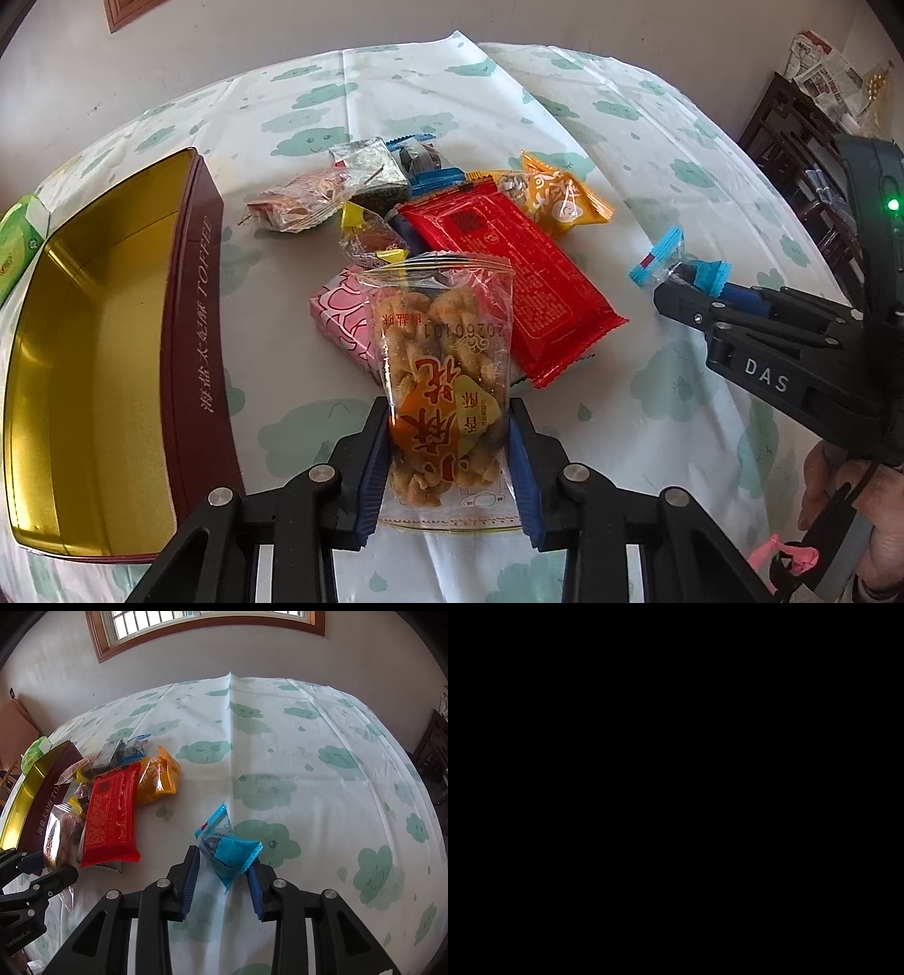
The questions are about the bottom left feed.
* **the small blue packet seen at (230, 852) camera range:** 10.1 centimeters
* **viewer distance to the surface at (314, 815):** 14.1 centimeters
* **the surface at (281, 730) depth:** 21.7 centimeters
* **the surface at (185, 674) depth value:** 87.0 centimeters
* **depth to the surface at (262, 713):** 24.9 centimeters
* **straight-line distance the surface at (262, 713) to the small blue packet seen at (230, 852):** 24.0 centimeters
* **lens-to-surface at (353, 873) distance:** 10.6 centimeters
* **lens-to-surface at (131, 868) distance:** 12.9 centimeters
